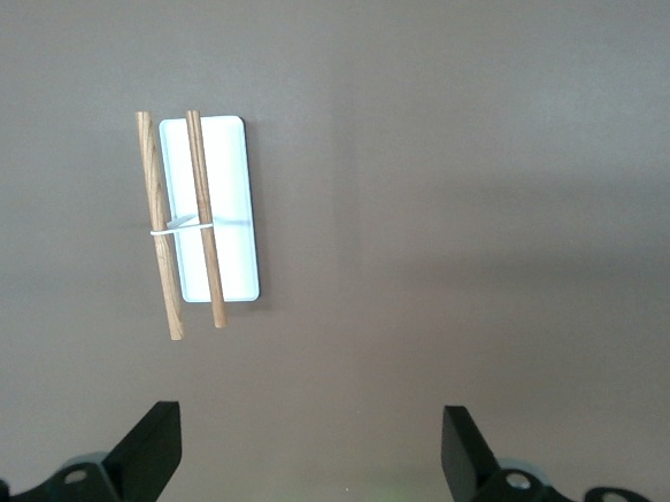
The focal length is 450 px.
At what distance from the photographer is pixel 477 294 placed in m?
0.588

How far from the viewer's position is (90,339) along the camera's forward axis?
2.105ft

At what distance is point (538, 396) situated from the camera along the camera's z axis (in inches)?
24.18

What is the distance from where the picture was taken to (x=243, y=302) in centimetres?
61.3

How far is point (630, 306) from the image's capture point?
1.890 ft

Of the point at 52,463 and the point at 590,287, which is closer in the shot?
the point at 590,287

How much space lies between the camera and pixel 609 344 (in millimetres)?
589

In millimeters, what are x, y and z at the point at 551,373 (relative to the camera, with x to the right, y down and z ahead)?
(299, 170, 605)

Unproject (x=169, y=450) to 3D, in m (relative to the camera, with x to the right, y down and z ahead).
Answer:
(-0.054, 0.065, 0.143)

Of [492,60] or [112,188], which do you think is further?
[112,188]

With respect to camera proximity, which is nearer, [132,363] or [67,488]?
[67,488]

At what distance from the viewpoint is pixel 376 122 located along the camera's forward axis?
1.799ft

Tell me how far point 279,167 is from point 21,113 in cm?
33.9

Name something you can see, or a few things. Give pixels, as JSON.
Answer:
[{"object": "rack", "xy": [220, 211]}]

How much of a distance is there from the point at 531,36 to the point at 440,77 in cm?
11.1

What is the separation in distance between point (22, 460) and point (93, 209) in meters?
0.435

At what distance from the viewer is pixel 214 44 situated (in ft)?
1.772

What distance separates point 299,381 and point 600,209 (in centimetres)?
46.0
